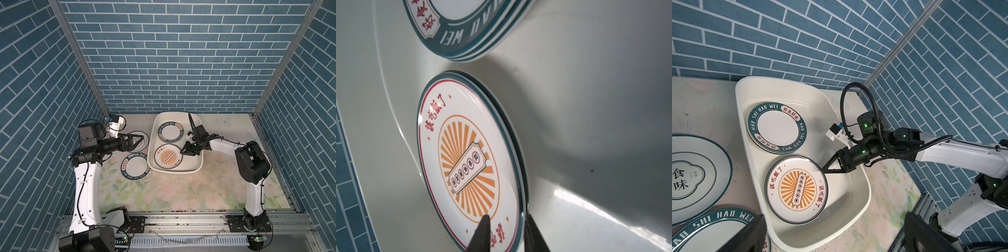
Query: What planar move lines the claw up with the sunburst plate located at (470, 162), no forward motion?
1) 3.0 cm to the left, then 0.3 cm up
2) 3.0 cm to the right, then 0.3 cm up
Result: 1)
Query: How far forward until the jaws are level with the sunburst plate located at (470, 162)?
1) 2.2 cm
2) 1.4 cm
3) 5.3 cm
4) 3.4 cm
Result: 3)
